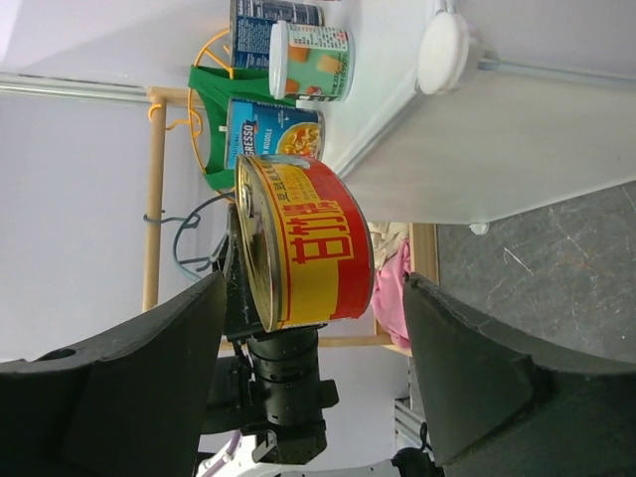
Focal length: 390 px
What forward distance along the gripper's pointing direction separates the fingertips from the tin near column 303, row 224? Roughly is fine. 0.02 meters
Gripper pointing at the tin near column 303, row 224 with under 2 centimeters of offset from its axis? Yes
